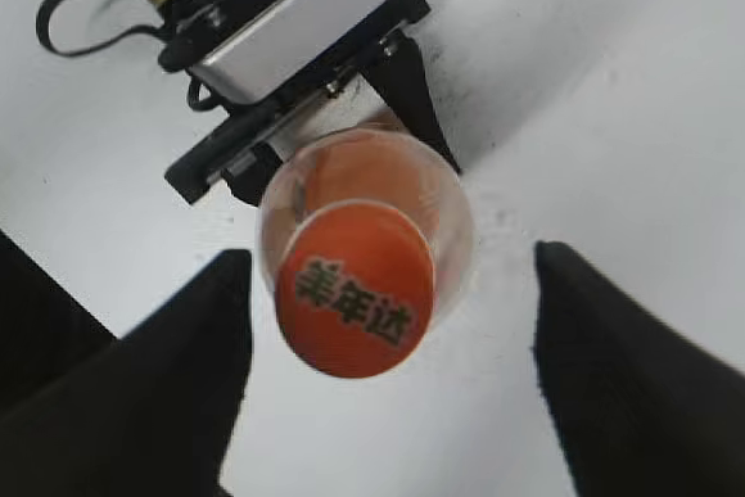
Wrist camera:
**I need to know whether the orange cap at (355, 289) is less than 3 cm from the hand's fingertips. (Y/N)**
Y.

